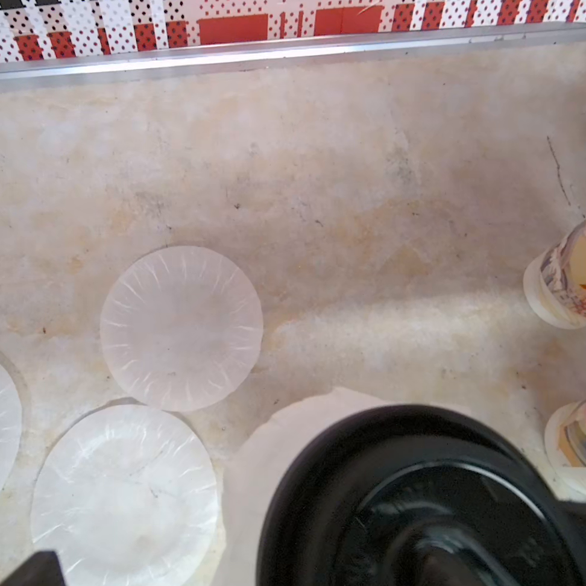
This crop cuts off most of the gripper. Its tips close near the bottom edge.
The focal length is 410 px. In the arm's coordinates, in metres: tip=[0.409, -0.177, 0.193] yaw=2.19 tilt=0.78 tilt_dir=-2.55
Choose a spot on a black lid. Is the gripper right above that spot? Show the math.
Black lid: pixel (340, 485)
Going straight down, the gripper lands at: (235, 562)
Gap right in the picture ≈ 0.026 m
Gap up in the picture ≈ 0.019 m
Picture right, in the arm's axes = (cos(yaw), sin(yaw)) = (cos(2.19), sin(2.19)) = (-0.580, 0.814)
Picture up, in the arm's axes = (-sin(yaw), cos(yaw)) = (-0.814, -0.580)
Move = gap right × picture right + gap up × picture up = 0.026 × (-0.580, 0.814) + 0.019 × (-0.814, -0.580) = (-0.031, 0.010) m
Target = tip + move = (0.409, -0.177) + (-0.031, 0.010) = (0.378, -0.167) m
Distance to move = √((-0.031)² + 0.010²) = 0.033 m
Lined up (within 0.02 m)? 0.033 ≥ 0.02, so no
